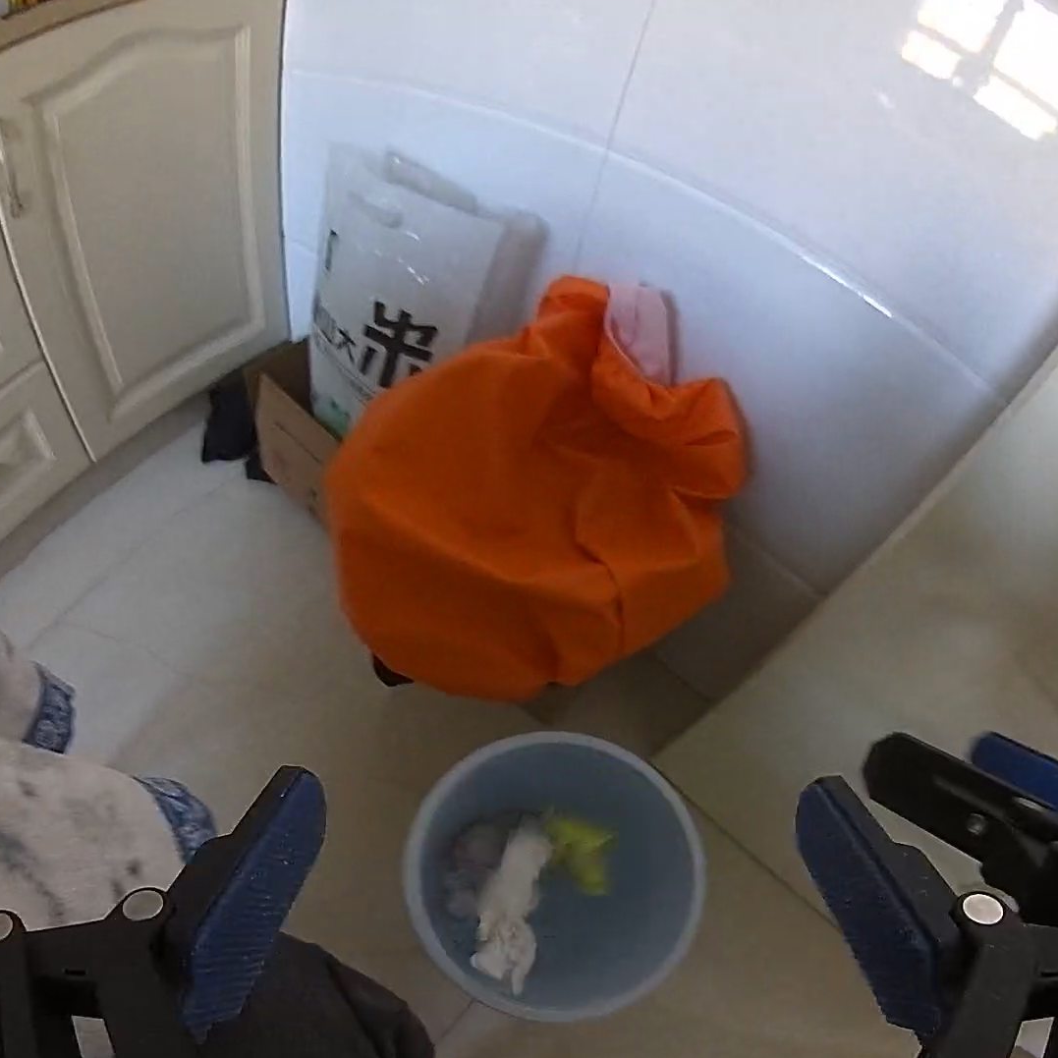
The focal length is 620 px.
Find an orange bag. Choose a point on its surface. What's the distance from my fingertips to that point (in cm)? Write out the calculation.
Where the fingertips would meet: at (557, 767), depth ≈ 13.1 cm
Orange bag: at (527, 519), depth ≈ 50.4 cm
Ahead = object depth - fingertip depth = 50.4 - 13.1 = 37.3 cm
Right of the fingertips ≈ -2.6 cm
Down from the fingertips ≈ -10.8 cm
Total distance = √(ahead² + right² + down²) = √(37.3² + (-2.6)² + (-10.8)²) = 38.9 cm
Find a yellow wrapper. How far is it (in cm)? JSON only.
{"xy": [581, 846], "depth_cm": 64.2}
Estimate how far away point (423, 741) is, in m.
0.75
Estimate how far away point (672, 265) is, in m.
0.46
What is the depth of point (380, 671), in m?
0.56
